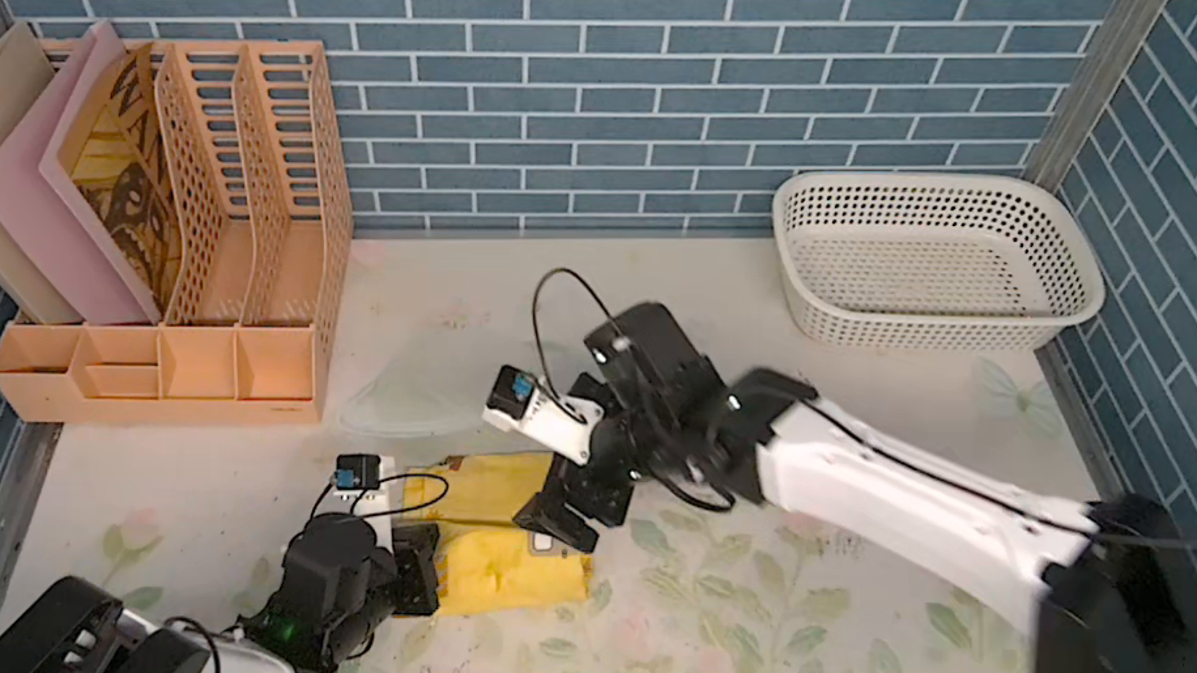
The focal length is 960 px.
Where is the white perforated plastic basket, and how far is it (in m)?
(889, 256), 1.215 m
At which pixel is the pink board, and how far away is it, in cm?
(35, 184), 87.7 cm
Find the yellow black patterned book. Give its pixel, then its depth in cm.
(119, 153), 100.6 cm
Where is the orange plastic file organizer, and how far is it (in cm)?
(256, 319), 108.5 cm
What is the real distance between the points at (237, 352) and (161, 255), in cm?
15.4
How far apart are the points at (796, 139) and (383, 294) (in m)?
0.53
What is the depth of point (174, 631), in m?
0.54
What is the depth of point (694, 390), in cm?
67.3
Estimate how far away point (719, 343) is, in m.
1.12
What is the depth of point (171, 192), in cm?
105.3
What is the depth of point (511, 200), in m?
1.23
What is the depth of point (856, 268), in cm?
119.8
